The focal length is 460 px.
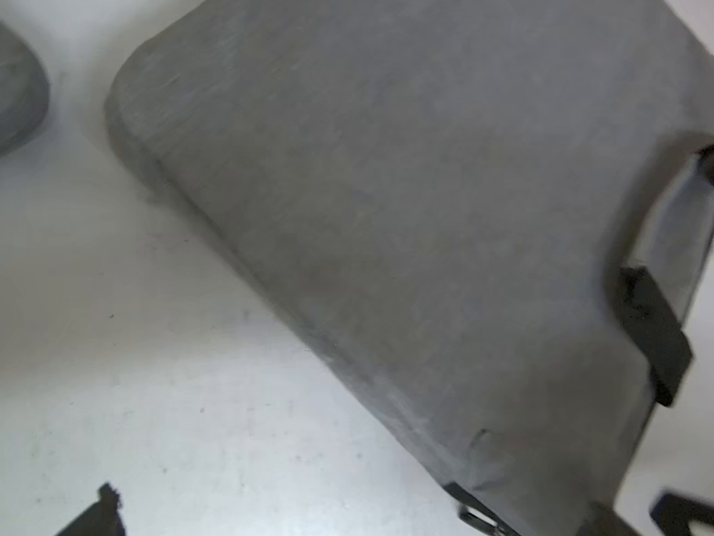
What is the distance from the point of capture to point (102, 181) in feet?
0.64

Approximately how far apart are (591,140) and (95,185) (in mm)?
283

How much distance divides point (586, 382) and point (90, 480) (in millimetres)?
248

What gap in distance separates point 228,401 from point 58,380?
6.8cm

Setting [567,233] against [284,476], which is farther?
[567,233]

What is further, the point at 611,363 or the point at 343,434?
the point at 611,363

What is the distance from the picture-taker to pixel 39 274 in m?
0.18

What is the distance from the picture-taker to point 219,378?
0.20m

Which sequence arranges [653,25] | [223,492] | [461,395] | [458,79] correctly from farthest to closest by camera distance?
[653,25] > [458,79] > [461,395] > [223,492]

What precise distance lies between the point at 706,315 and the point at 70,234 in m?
0.46

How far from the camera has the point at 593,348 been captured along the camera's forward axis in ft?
0.86

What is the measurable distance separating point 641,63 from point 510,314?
224mm

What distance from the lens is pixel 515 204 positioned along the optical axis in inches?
9.97

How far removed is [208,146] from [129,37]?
0.08m

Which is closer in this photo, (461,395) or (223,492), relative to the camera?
(223,492)

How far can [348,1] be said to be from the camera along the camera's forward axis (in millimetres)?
222

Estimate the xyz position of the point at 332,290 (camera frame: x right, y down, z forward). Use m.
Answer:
(-0.011, 0.009, 0.199)

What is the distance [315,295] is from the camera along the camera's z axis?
19.4 cm

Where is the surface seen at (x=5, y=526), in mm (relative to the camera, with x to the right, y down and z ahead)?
(-129, 89, 164)

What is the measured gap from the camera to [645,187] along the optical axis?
31.1 cm

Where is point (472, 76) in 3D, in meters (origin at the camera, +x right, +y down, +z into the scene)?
(0.064, -0.099, 0.252)

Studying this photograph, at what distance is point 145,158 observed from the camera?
17.1 centimetres

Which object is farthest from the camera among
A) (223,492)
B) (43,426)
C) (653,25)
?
(653,25)
